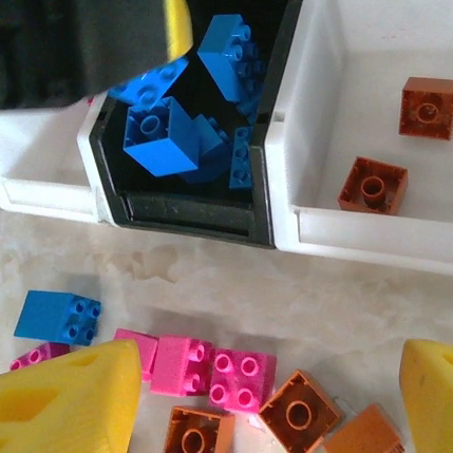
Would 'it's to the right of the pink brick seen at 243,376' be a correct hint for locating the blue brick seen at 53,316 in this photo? No
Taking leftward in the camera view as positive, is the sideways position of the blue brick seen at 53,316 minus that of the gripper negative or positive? Positive
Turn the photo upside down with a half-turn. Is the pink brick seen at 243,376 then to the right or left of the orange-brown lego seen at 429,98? Right
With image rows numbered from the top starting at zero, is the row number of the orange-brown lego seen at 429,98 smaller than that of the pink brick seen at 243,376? Yes
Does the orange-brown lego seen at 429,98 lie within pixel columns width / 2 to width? Yes
